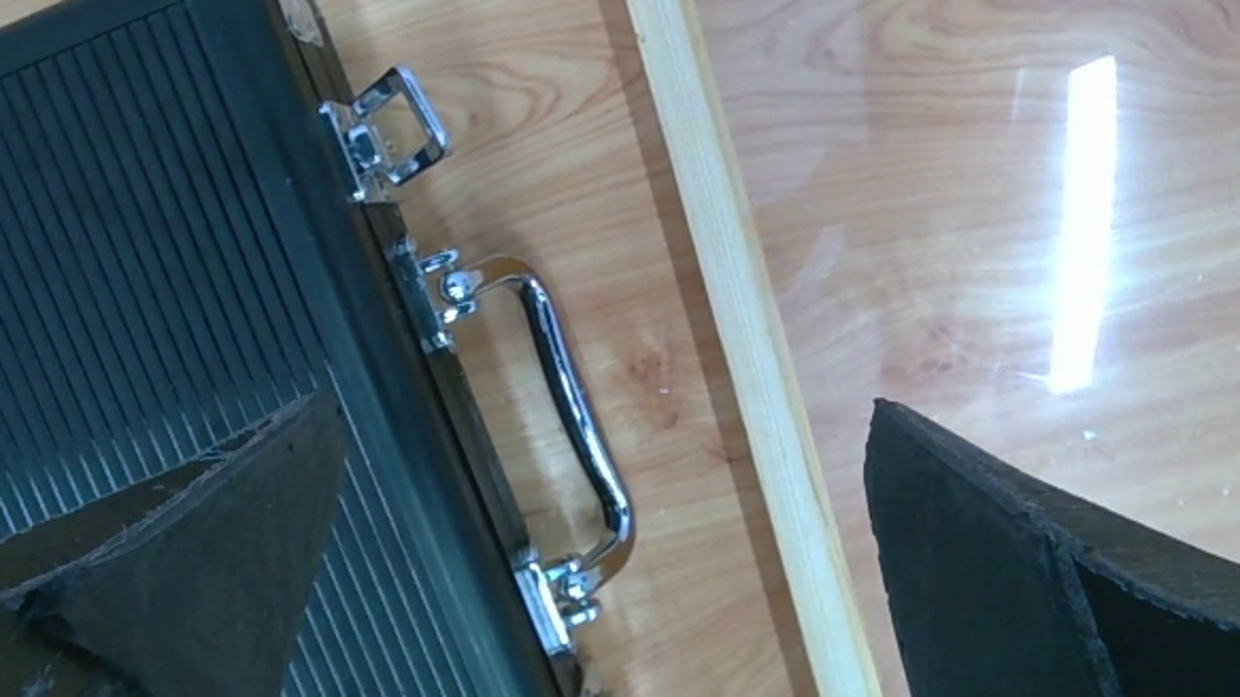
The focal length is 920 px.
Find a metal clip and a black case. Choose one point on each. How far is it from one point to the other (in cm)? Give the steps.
Metal clip: at (381, 171), depth: about 24.2 cm
Black case: at (56, 251), depth: about 22.6 cm
Difference in the image plane: about 8.0 cm
Depth difference = 24.2 - 22.6 = 1.6 cm
Straight-line distance = sqrt(difference in the image plane^2 + depth difference^2) = sqrt(8.0^2 + 1.6^2) = 8.2 cm
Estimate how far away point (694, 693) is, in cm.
30.1
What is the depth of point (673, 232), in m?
0.287
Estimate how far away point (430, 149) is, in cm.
23.3
